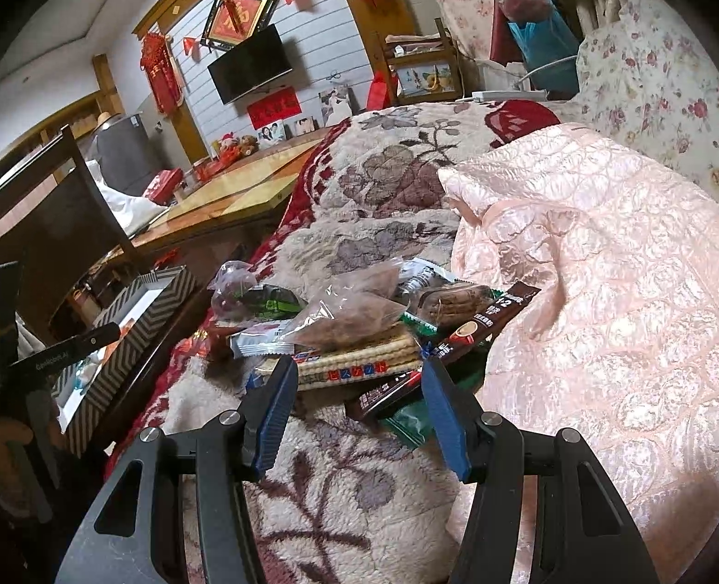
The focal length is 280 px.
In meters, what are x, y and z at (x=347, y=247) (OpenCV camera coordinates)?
(-0.015, -0.055, 0.346)

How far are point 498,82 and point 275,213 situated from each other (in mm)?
1170

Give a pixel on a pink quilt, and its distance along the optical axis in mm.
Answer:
(593, 295), 130 mm

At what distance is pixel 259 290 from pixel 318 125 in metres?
2.026

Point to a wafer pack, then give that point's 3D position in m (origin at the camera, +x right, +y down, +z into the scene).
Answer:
(362, 360), at (0.002, 0.041, 0.168)

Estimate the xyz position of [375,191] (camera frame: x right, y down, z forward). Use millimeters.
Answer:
(25, -158, 428)

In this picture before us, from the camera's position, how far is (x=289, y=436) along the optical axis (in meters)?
0.176

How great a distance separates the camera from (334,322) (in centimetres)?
17.0

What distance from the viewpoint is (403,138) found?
0.421 metres

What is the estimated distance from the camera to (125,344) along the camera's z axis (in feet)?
0.870

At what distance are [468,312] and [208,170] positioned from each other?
1.831 m

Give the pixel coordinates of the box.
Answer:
(136, 318)

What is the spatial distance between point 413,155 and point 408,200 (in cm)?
7.2

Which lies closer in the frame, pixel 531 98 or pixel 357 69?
pixel 531 98

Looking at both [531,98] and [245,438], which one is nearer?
[245,438]

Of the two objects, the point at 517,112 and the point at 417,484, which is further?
the point at 517,112

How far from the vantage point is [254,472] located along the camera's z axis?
62 mm

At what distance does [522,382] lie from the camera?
130 mm

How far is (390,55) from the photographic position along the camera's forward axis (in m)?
1.032

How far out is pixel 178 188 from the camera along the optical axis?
123.2cm
